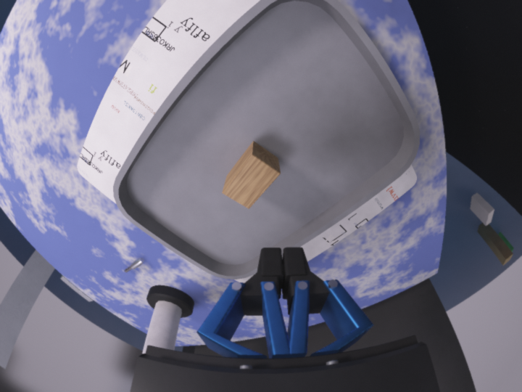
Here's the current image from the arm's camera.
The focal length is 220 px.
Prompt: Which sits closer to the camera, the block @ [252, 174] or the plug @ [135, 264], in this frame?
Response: Looks like the block.

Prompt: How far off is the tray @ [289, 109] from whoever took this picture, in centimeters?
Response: 17.9 cm or so.

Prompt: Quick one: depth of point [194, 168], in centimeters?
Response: 21.0 cm, roughly.

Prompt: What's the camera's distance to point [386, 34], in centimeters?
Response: Maybe 13.8 cm.

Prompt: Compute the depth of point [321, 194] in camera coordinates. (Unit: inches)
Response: Looks like 9.0 in.

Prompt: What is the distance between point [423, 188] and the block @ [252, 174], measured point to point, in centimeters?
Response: That's roughly 22.0 cm.

